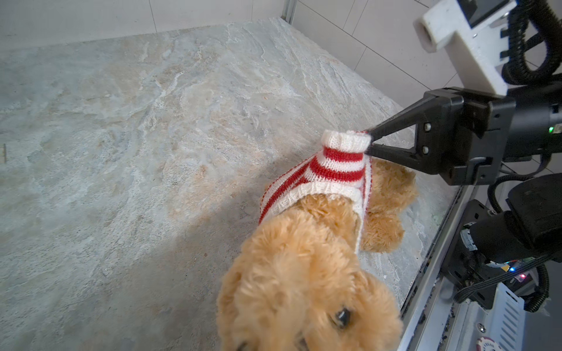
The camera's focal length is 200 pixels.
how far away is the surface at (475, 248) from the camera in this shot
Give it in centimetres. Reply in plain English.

From the lens, the surface at (475, 248) is about 32.0 cm away.

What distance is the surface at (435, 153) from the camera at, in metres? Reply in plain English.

The range from the camera to the surface at (435, 153) is 0.187 m.

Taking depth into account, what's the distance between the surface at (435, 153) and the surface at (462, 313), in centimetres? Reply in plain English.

Straight-line distance, the surface at (435, 153) to the surface at (462, 313): 24.2 cm.

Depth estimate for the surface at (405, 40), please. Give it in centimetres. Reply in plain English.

The surface at (405, 40) has a depth from the camera of 52.6 cm.

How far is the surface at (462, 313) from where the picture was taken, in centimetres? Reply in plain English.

Relative to the camera, the surface at (462, 313) sits at a depth of 27.5 cm.

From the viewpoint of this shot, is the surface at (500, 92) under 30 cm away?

yes

